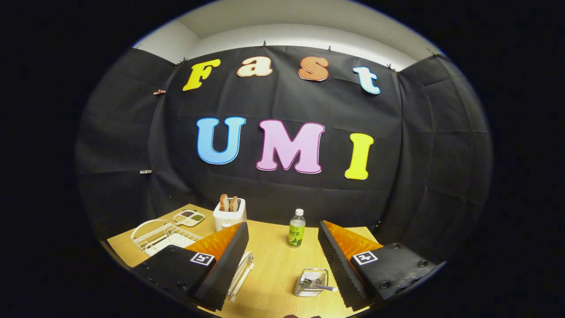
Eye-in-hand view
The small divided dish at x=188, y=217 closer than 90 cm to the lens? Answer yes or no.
Yes

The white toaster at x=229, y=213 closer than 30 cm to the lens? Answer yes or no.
No

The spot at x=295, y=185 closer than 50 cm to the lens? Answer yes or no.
No

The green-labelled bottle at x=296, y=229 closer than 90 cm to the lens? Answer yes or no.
Yes

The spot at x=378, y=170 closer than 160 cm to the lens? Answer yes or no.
Yes

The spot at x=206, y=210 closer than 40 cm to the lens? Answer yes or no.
No

